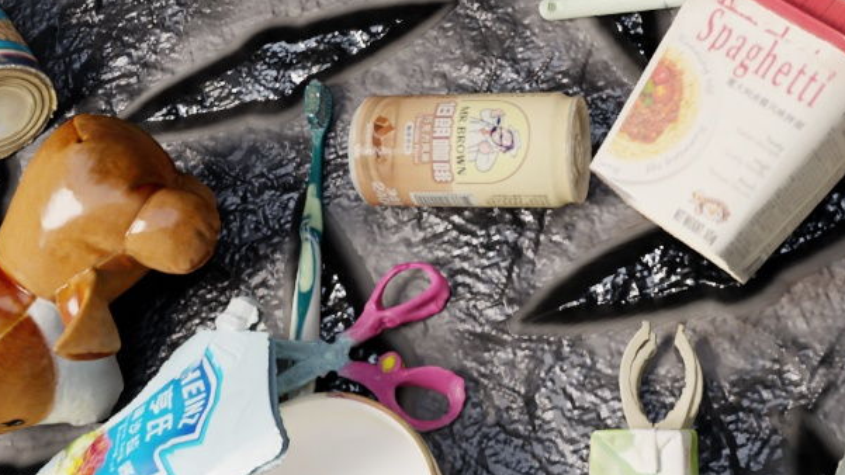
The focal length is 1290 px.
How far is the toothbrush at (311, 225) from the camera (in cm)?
68.4
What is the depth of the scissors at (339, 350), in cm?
64.5
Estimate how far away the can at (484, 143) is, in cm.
66.0
